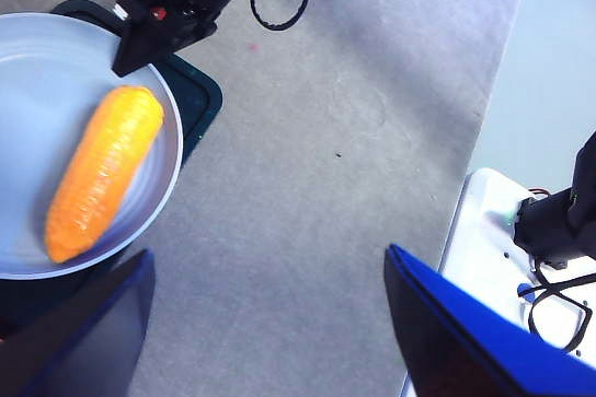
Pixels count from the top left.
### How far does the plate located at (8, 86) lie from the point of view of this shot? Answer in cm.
39.4

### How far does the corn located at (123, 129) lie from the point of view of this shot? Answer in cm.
36.6

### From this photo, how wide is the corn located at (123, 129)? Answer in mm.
44

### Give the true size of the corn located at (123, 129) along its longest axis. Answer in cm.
14.0

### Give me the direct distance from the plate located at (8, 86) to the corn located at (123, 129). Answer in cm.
10.8

